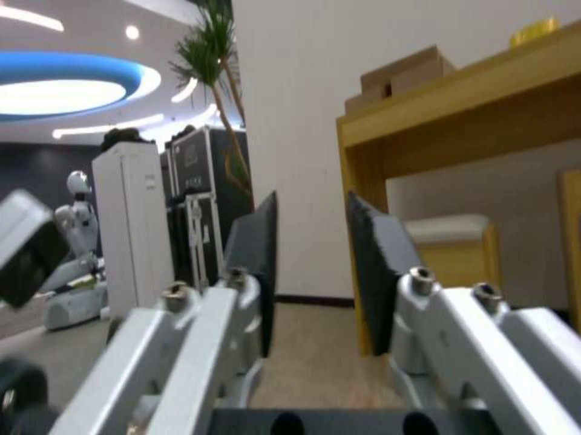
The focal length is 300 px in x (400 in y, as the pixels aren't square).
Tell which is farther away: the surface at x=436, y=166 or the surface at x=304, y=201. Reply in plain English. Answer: In terms of distance to the camera, between the surface at x=436, y=166 and the surface at x=304, y=201 the larger belongs to the surface at x=304, y=201.
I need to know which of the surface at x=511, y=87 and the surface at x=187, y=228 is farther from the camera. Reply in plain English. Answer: Of the surface at x=511, y=87 and the surface at x=187, y=228, the one farther from the camera is the surface at x=187, y=228.
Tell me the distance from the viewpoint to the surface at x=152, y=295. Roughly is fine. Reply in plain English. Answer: The surface at x=152, y=295 sits 2.2 m from the camera.
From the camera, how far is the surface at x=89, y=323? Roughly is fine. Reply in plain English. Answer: The z-distance from the camera to the surface at x=89, y=323 is 2.9 m.
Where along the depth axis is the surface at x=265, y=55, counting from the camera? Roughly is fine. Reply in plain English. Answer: The z-distance from the camera to the surface at x=265, y=55 is 2.1 m.
